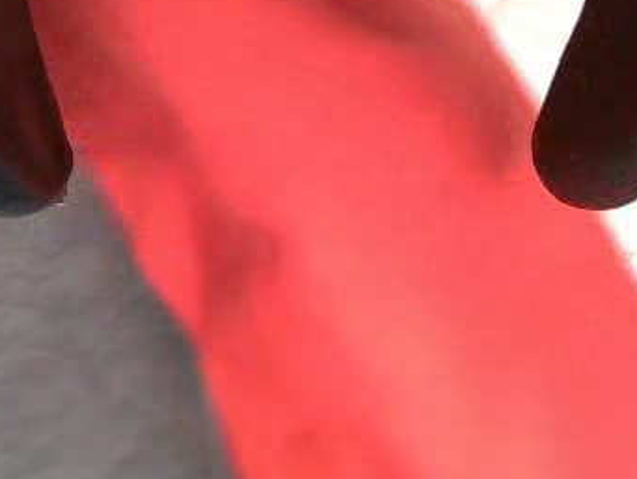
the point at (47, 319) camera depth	22 cm
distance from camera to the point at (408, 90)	11 cm
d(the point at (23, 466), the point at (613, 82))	22 cm
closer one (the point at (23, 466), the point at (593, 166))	The point at (593, 166)
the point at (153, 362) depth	25 cm
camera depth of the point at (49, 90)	9 cm
